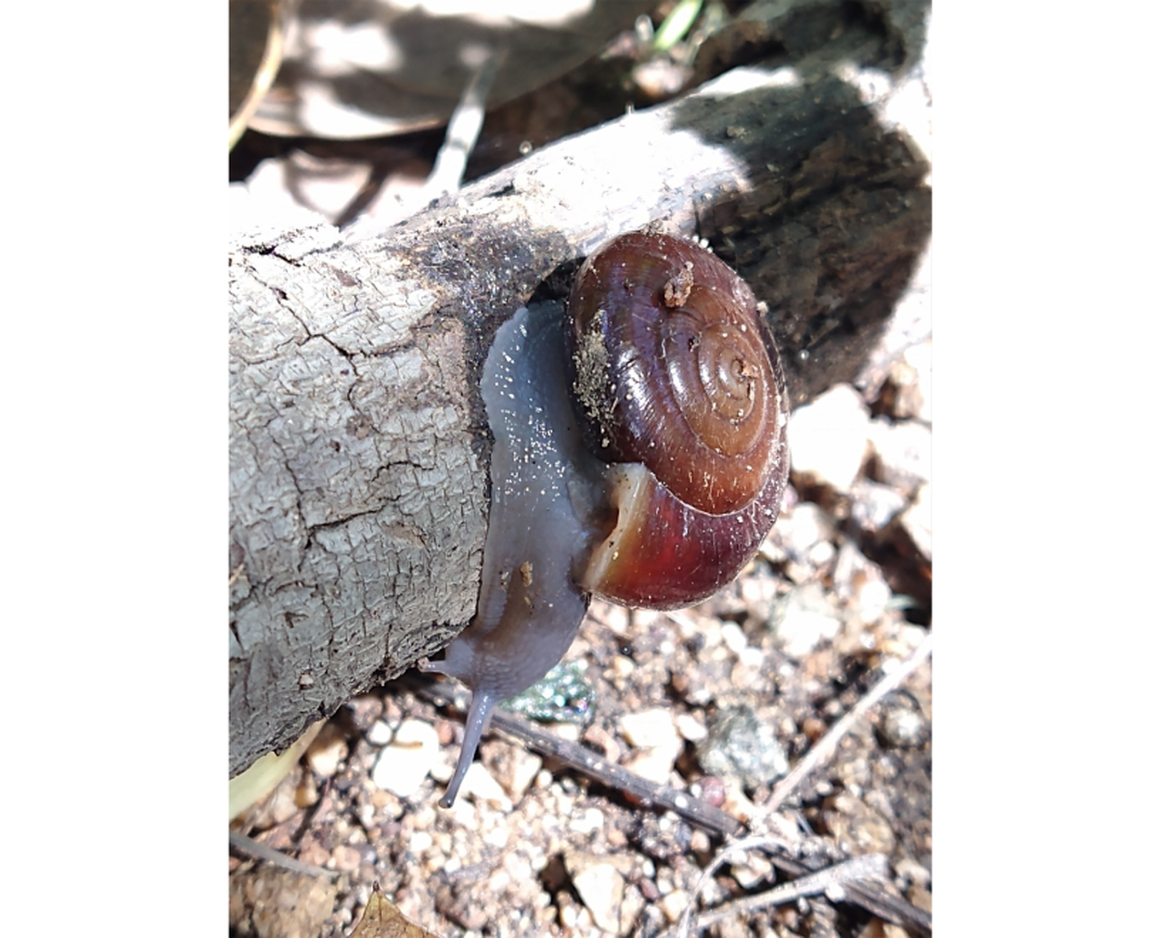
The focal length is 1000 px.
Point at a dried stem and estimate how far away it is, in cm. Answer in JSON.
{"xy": [846, 725], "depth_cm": 10.6}
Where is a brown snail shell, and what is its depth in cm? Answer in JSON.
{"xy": [675, 417], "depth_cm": 7.7}
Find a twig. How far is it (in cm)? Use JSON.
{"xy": [598, 767], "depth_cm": 9.8}
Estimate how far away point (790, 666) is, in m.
0.110
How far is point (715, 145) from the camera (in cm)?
9.4
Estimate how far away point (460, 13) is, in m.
0.108
